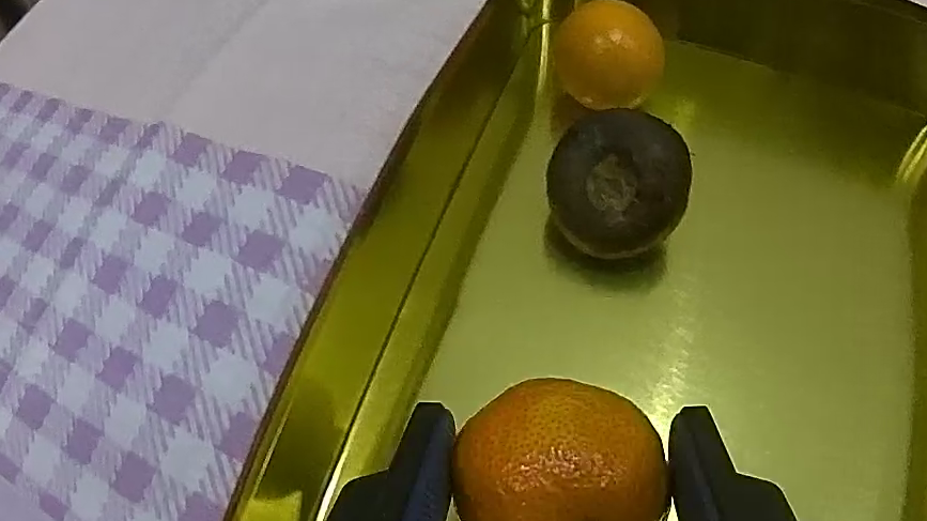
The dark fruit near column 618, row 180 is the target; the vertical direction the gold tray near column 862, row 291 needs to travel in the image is up.
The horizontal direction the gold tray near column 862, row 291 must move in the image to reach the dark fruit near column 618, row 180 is left.
